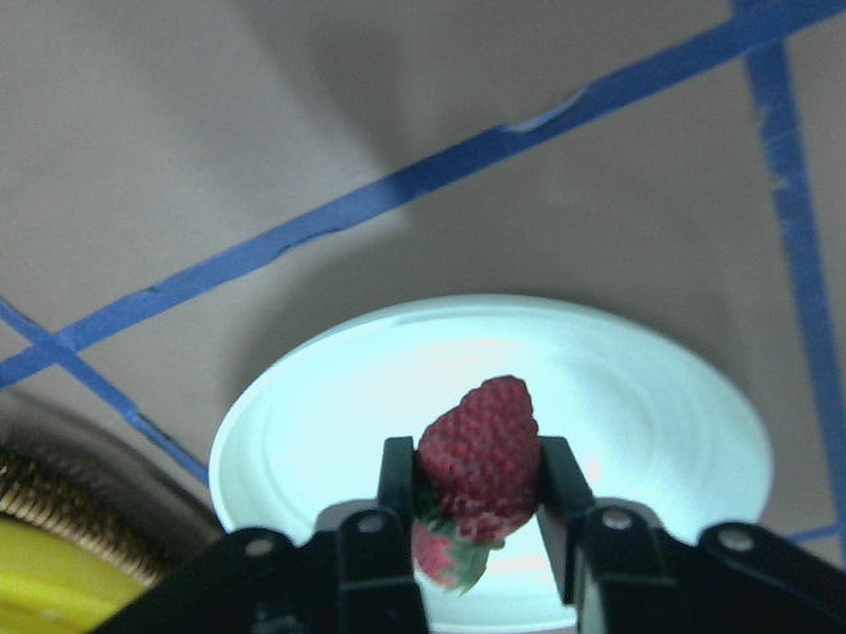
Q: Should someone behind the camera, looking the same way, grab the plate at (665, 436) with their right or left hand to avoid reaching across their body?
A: right
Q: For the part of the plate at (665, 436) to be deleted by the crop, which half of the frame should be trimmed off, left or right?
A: right
